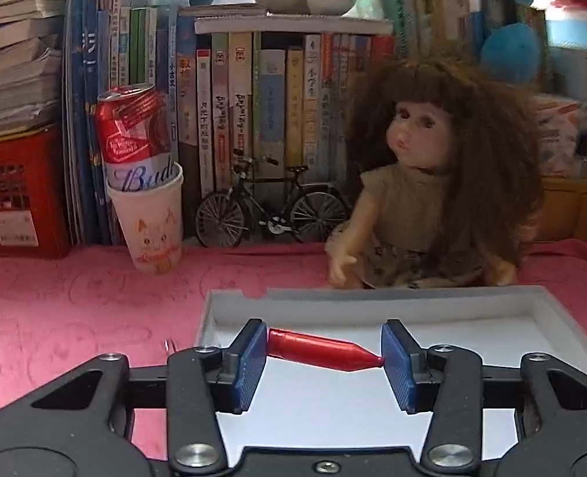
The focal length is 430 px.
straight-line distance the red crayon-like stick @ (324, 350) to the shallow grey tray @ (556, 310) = 28 centimeters.
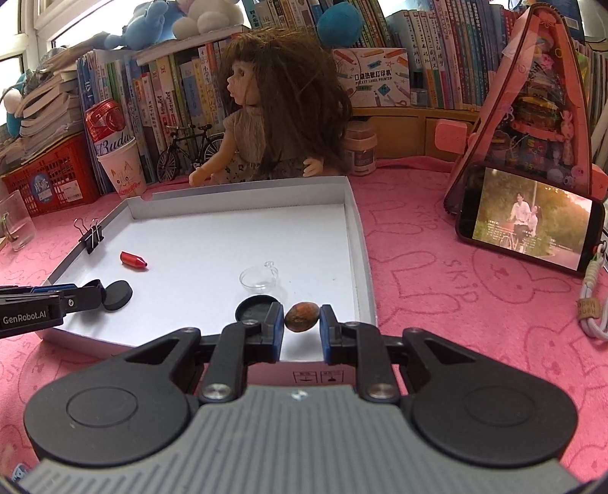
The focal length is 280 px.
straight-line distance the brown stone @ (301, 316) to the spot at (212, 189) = 24 centimeters.
